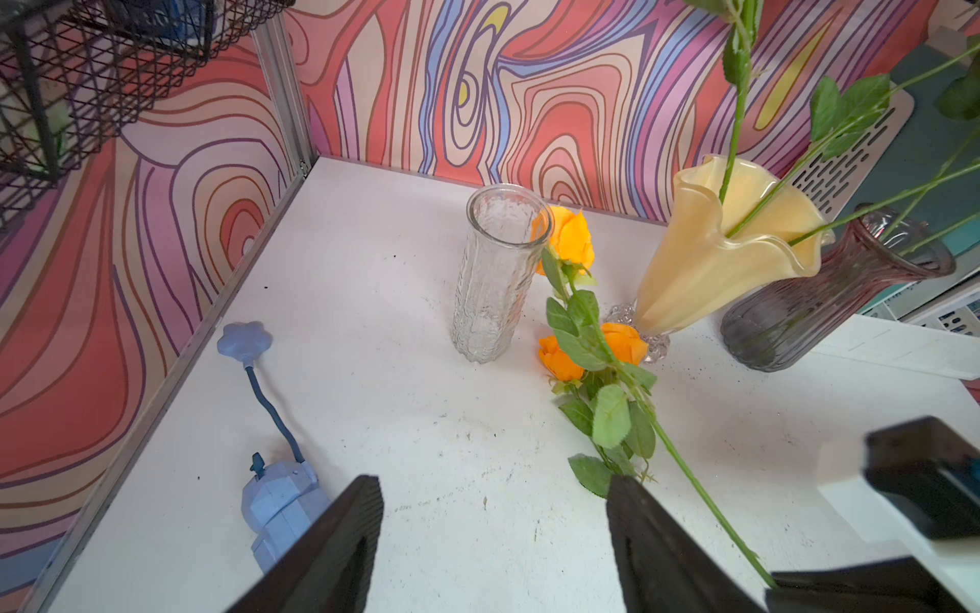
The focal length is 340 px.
Relative to the jaws, the side-to-side position of the creamy yellow vase located at (x=702, y=269) is 20.2 cm to the right.
Looking down the gripper's axis, the fingertips are behind the creamy yellow vase located at (x=702, y=269) by 24.3 cm.
Measured in the wrist cam image, the small blue toy located at (x=284, y=499)'s vertical distance from the end effector's aim line is 16.6 cm down.
The horizontal offset in the image from the tool tip to the small blue toy located at (x=284, y=499) is 16.5 cm to the left.
The approach-axis offset between the TCP and the small blue toy located at (x=284, y=499) is 11.4 cm.
